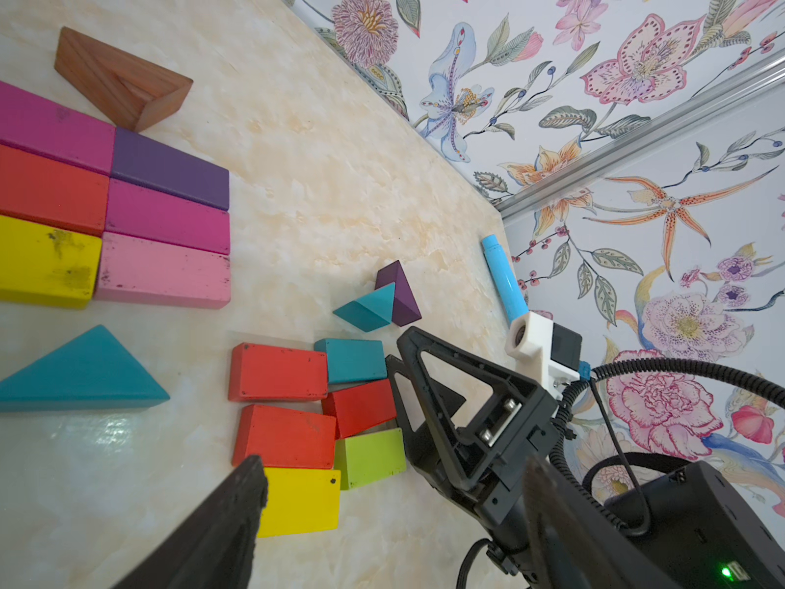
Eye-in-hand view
1. How big a vertical shift, in the end effector's frame, aims the gripper at the yellow brick near (301, 502) (meters)?
down 0.099 m
2. how far sideways is the green brick near (370, 458) from the tool tip
(in meters)
left 0.018 m
3. how far is the yellow brick near (301, 502) off the gripper centerline, left or right (meters)?
left 0.054 m
4. How far ahead of the fingertips is the green brick near (370, 458), measured along the gripper's pointing direction (meters)?
0.095 m
